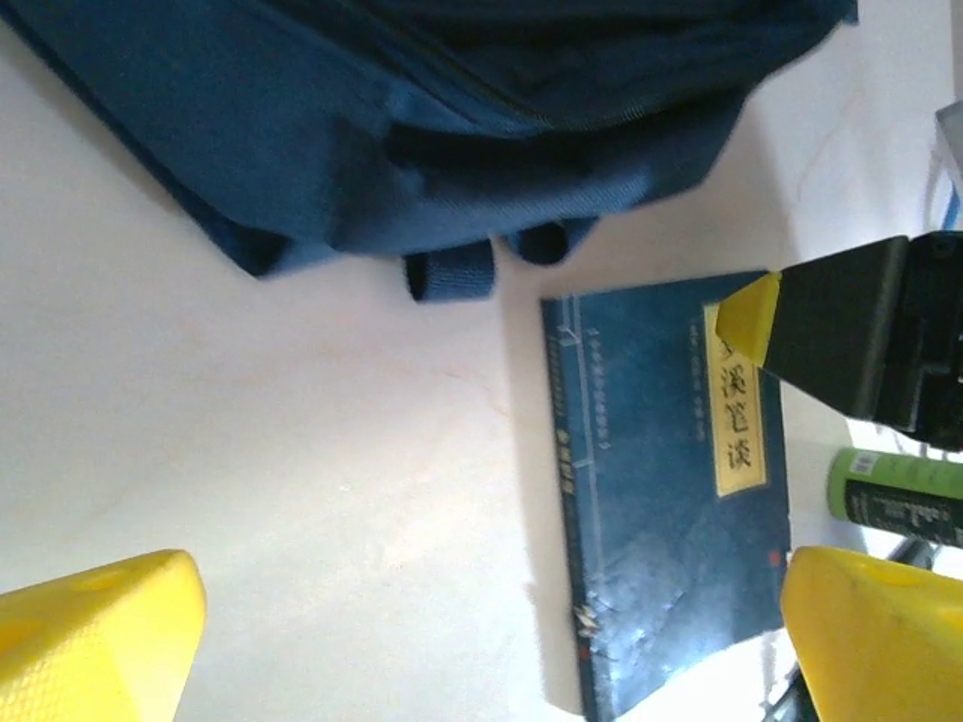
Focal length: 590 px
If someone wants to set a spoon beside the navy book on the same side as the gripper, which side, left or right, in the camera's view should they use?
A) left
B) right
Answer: A)
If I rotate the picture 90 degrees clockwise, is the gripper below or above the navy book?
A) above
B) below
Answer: A)
